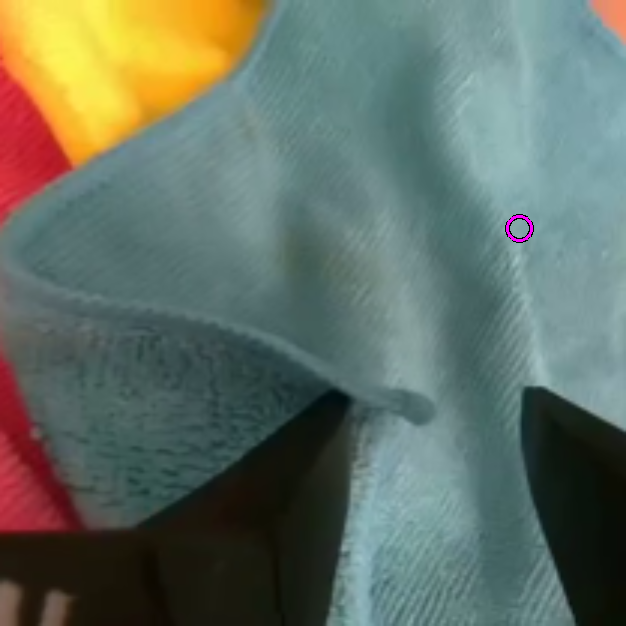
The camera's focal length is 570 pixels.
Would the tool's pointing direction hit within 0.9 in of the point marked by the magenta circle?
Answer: nope
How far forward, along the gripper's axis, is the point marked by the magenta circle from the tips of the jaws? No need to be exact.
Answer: about 3 in
